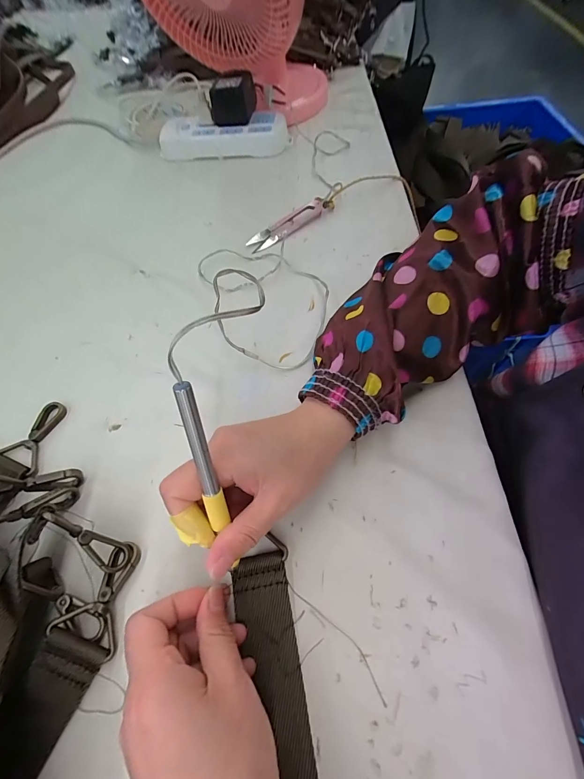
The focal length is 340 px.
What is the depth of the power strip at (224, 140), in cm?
50.4
